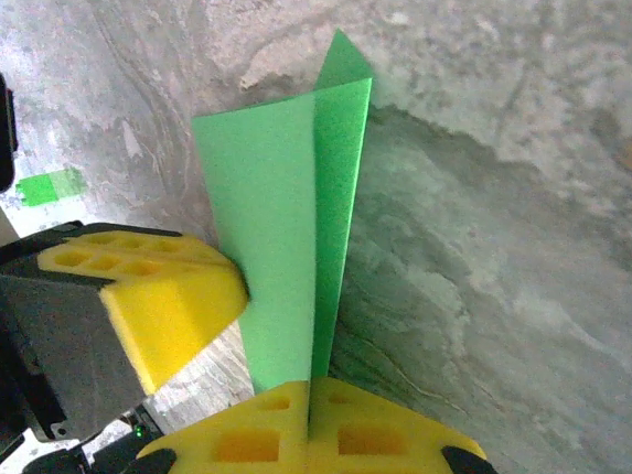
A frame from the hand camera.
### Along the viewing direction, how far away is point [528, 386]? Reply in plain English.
The depth of point [528, 386] is 7.3 cm.

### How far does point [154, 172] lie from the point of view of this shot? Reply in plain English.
Along the camera's viewing axis, point [154, 172] is 18.3 cm out.

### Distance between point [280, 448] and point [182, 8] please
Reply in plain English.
In the real scene, point [280, 448] and point [182, 8] are separated by 11.4 cm, point to point.

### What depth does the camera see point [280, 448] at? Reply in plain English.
In this image, the depth of point [280, 448] is roughly 6.5 cm.

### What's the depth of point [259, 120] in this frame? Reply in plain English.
From the look of it, point [259, 120] is 10.2 cm from the camera.

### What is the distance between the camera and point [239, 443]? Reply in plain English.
Point [239, 443] has a depth from the camera of 7.2 cm.

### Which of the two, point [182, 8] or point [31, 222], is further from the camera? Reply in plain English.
Depth comparison of point [182, 8] and point [31, 222]: the farther is point [31, 222].

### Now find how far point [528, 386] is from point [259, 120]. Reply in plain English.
The actual distance between point [259, 120] and point [528, 386] is close to 7.8 cm.

